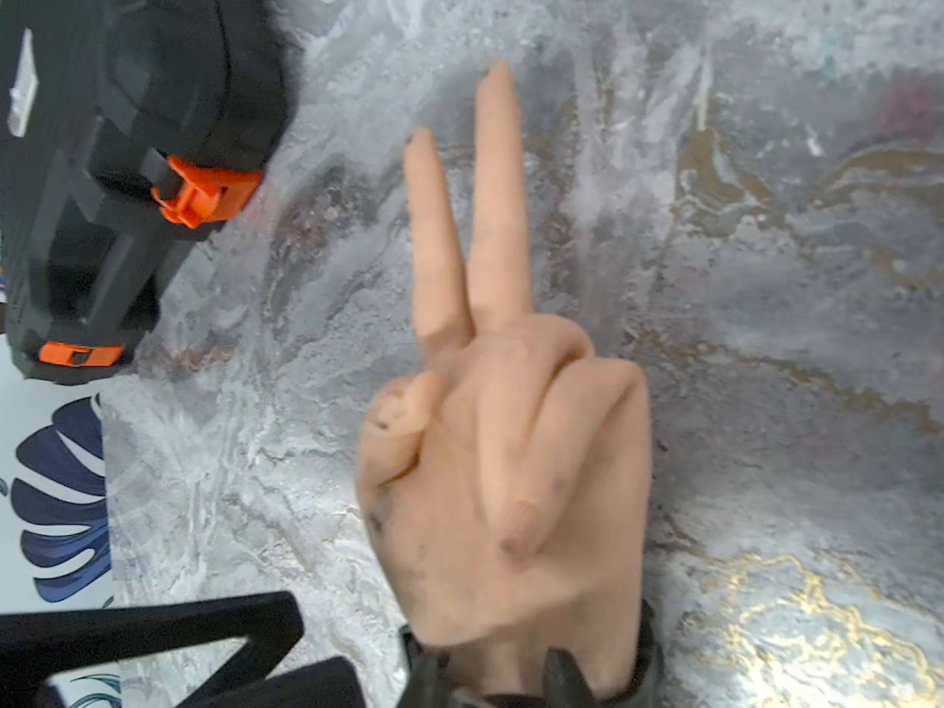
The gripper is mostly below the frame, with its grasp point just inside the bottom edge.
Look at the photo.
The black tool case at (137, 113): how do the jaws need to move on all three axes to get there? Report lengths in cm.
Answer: 17.1 centimetres left, 9.2 centimetres up, 20.2 centimetres forward
